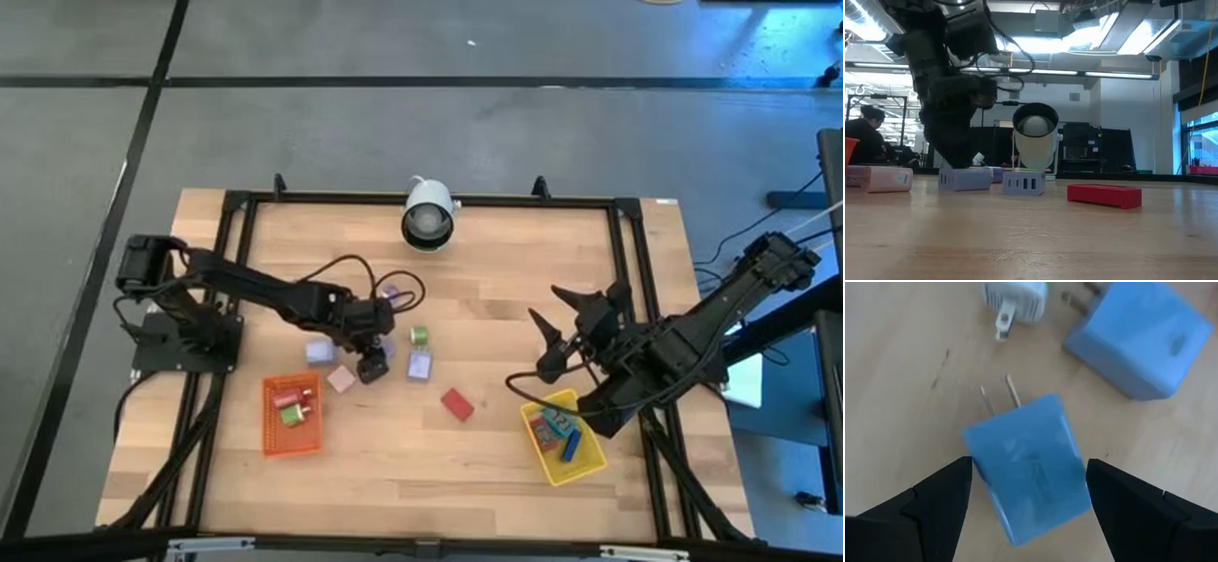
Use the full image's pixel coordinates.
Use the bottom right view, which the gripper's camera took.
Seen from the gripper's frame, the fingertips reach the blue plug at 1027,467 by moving 0.1 centimetres to the left, 0.4 centimetres up and 0.6 centimetres back.
